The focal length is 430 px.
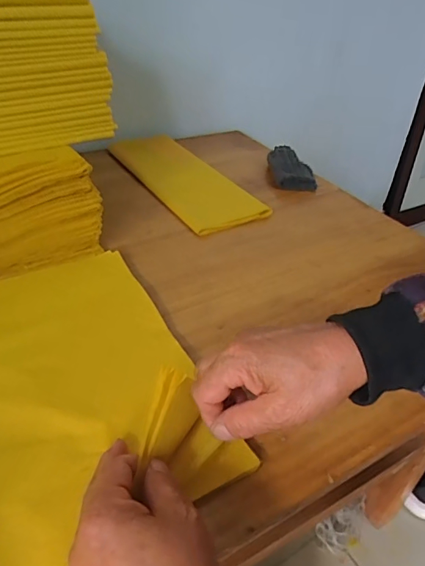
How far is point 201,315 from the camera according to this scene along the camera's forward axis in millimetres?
446

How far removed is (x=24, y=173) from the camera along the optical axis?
420mm

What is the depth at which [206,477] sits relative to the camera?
299 mm

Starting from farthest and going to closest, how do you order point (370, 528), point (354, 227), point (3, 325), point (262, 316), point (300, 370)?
1. point (370, 528)
2. point (354, 227)
3. point (262, 316)
4. point (3, 325)
5. point (300, 370)

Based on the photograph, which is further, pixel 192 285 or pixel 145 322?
pixel 192 285

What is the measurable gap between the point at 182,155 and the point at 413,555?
0.75 meters

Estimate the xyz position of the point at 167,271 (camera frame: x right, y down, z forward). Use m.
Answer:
(-0.052, -0.014, 0.502)

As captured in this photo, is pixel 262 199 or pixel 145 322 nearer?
pixel 145 322

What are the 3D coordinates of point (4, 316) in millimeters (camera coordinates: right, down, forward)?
(-197, 32, 410)

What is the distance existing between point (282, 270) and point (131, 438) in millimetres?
269

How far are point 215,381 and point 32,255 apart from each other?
0.29 meters

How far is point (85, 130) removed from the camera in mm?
477

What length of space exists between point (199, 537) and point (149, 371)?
160mm

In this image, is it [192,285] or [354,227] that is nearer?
[192,285]

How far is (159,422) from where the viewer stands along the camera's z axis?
0.956 feet

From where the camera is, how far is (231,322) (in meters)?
0.43

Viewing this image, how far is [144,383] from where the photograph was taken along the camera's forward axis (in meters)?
0.36

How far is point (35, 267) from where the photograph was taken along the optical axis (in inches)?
18.90

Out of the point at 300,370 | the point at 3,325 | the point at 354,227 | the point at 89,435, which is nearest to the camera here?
the point at 300,370

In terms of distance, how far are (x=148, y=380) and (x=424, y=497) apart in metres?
0.61

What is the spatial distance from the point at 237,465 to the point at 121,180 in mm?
485

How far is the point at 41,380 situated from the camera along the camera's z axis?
35.3cm

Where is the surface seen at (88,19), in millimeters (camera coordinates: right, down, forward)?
(-124, -263, 432)
